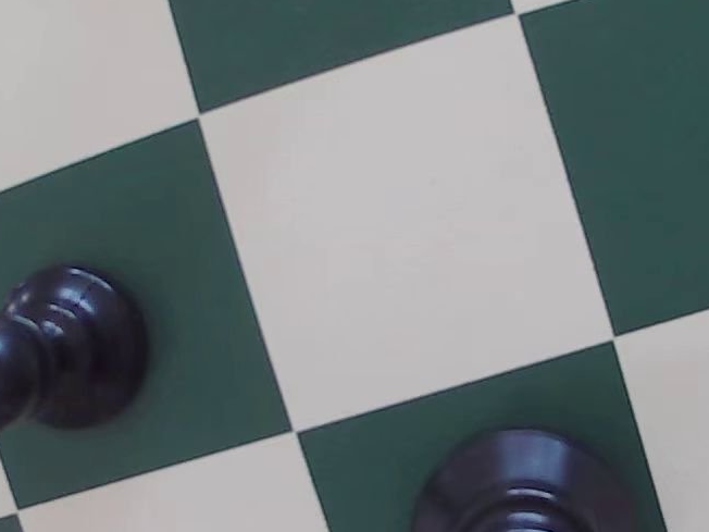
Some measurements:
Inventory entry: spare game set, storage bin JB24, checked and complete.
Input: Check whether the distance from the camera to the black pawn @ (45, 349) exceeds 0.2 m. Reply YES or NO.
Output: NO
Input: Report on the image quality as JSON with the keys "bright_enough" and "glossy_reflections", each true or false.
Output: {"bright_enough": true, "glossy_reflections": true}
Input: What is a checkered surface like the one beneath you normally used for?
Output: Playing board games such as chess
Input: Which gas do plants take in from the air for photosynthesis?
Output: Carbon dioxide
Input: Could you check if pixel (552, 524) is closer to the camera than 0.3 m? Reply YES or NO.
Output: YES
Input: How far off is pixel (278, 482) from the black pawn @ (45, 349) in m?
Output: 0.034 m
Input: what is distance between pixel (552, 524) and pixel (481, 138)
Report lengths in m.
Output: 0.044 m
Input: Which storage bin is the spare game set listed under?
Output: The spare game set is listed under storage bin JB24.
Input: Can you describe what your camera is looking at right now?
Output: I'm looking down at part of a board with green and off-white squares. Two dark, glossy pieces with round bases are partly in view, one at the left edge and one at the bottom edge. The large pale square in the middle is empty.
